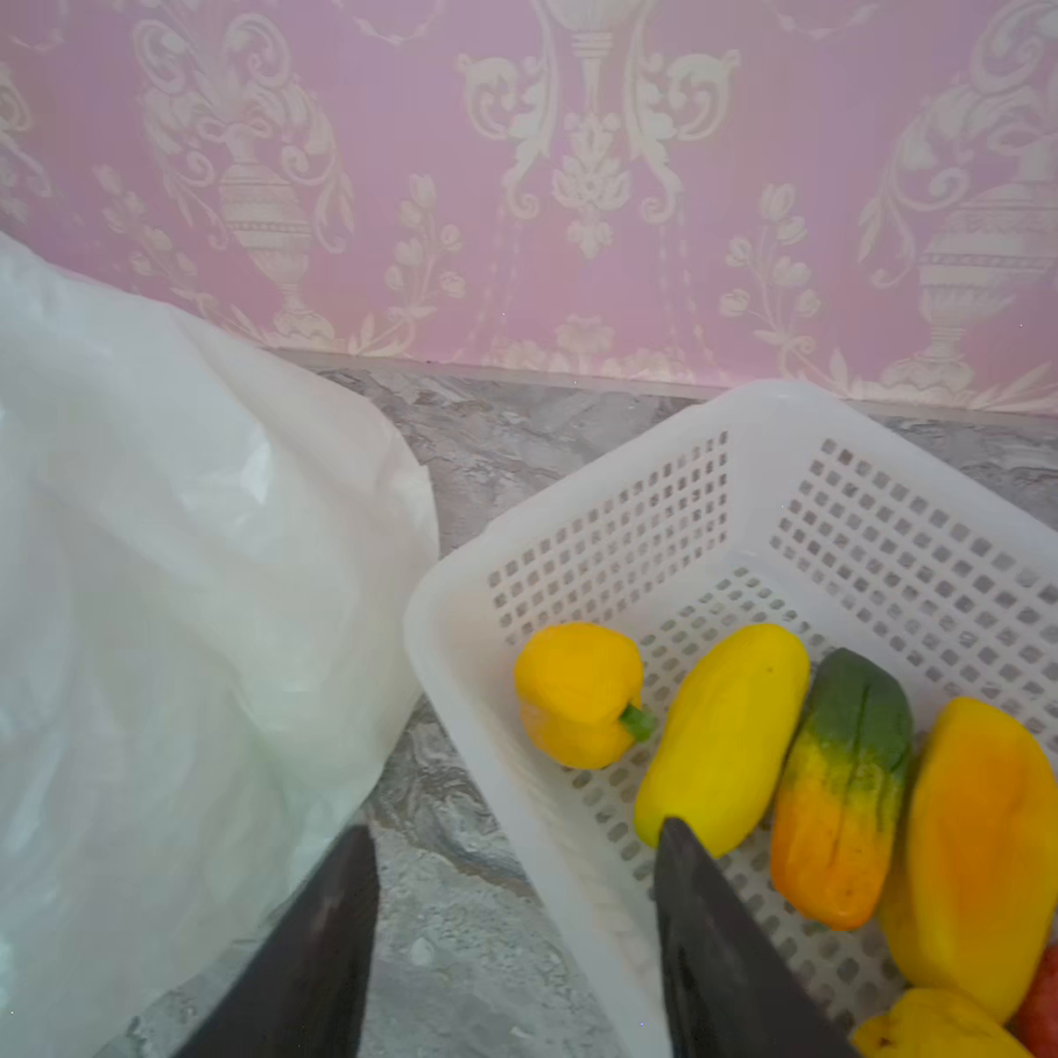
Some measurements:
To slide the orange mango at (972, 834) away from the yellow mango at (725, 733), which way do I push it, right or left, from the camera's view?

right

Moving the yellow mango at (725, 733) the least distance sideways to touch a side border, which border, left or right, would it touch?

right

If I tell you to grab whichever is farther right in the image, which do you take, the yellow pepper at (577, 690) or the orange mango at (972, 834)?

the orange mango

